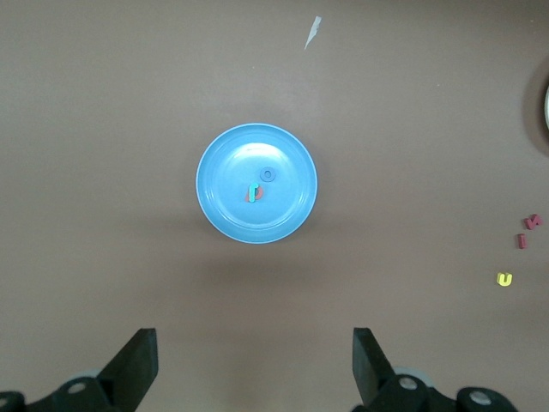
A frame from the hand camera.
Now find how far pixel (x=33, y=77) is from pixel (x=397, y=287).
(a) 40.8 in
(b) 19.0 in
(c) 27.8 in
(c) 27.8 in
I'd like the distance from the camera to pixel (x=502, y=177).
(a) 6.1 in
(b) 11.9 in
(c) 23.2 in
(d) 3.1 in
(c) 23.2 in
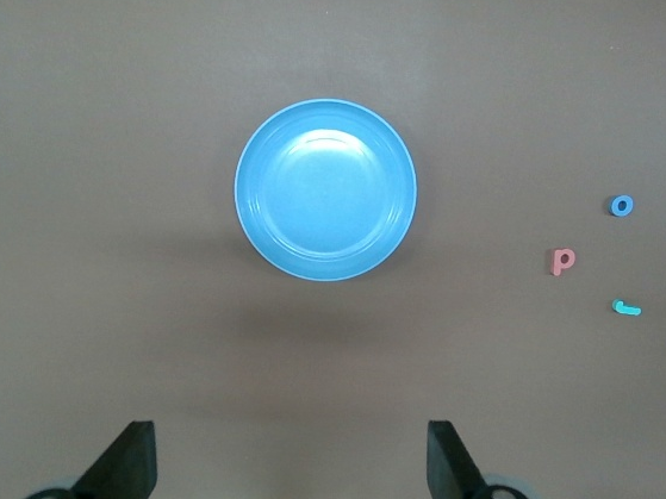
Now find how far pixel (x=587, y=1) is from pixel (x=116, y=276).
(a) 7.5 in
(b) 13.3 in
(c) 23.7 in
(c) 23.7 in
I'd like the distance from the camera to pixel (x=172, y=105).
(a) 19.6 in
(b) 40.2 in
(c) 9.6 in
(a) 19.6 in
